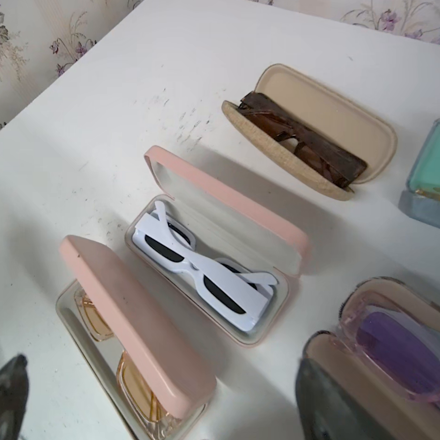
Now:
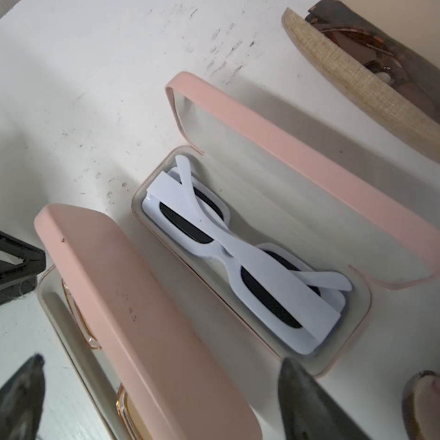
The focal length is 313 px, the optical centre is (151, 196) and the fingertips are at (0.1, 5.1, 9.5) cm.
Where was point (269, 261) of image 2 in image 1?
[222, 269]
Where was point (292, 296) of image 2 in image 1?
[238, 292]
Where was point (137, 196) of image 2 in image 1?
[128, 232]
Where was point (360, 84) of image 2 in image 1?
[269, 147]
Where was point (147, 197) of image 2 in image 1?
[135, 232]
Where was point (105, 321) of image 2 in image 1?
[117, 315]
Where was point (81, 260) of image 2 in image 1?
[94, 272]
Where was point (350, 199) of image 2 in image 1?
[264, 222]
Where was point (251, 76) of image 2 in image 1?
[208, 144]
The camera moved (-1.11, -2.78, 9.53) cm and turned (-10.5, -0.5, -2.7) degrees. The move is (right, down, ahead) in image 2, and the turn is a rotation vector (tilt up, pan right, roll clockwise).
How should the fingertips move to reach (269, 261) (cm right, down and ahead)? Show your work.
In image 1: (222, 269)
Lens distortion: small
With the camera's turn undone = (222, 269) rotated by (10.5, 0.5, 2.7) degrees = (221, 214)
Shift in x = 221 − 269 = -48 px
Pixels from centre = 221 − 151 = 70 px
Depth = (focal length × move right − pixels from centre × move ahead) / shift = (313 × (-1.11) − 70 × 9.53) / (-48) = (-347.43 − 667.1) / (-48) = -1014.53 / (-48) = 21.1 cm
Right of the camera ≈ 7.9 cm
Down from the camera ≈ 4.1 cm
From the fingertips = (right, down, depth) − fingertips = (7.9, 4.1, 21.1) − (0.1, 5.1, 9.5) = (7.8, -1.0, 11.6) cm
Between the fingers? no
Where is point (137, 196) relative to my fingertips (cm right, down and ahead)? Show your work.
In image 1: (128, 232)
Lens distortion: small, but non-square pixels can throw off triangulation
Estimated depth ≈ 25.7 cm
Right of the camera = (x − centre x) × depth / focal length = (137 − 151) × 25.7 / 313 = -1.1 cm
Down from the camera = (y − centre y) × depth / focal length = (196 − 196) × 25.7 / 313 = 0.0 cm
From the fingertips = (right, down, depth) − fingertips = (-1.1, 0.0, 25.7) − (0.1, 5.1, 9.5) = (-1.2, -5.1, 16.2) cm
Between the fingers? no
